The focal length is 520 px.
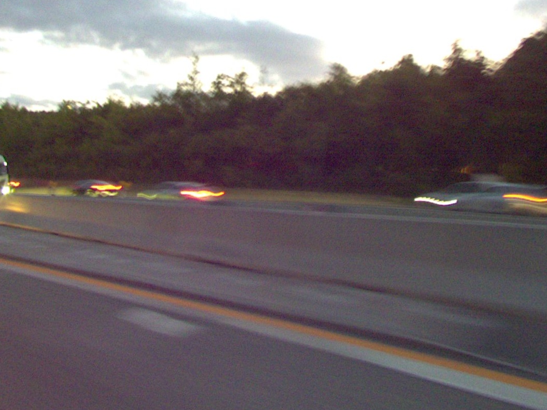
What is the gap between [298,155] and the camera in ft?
136

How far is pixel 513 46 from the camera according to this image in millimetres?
34435

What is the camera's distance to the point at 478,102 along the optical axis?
3571 cm

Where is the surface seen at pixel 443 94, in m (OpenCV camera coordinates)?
(11.58, -7.40, 35.97)

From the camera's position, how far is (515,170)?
31758 mm

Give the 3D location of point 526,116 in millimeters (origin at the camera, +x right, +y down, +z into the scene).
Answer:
(14584, -5042, 30946)

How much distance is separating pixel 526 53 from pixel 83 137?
58.8m

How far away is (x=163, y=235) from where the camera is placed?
887 cm

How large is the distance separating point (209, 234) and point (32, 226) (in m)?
6.38

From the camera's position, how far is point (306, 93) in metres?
53.5

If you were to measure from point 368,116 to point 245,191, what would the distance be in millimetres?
11270

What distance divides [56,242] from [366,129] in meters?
33.8

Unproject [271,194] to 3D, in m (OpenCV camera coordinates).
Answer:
(-0.22, -0.79, 39.13)

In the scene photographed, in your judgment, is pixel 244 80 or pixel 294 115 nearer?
pixel 294 115

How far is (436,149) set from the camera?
117 feet

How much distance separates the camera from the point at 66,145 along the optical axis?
230 feet

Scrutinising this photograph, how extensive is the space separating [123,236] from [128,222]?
269 millimetres

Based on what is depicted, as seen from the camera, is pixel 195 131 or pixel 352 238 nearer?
pixel 352 238

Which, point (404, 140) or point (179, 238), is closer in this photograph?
point (179, 238)

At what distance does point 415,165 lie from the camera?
36.2 metres

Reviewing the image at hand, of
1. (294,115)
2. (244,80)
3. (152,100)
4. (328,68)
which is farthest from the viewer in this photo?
(152,100)

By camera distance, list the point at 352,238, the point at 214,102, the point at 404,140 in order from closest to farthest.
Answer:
1. the point at 352,238
2. the point at 404,140
3. the point at 214,102

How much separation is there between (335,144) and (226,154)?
38.7ft
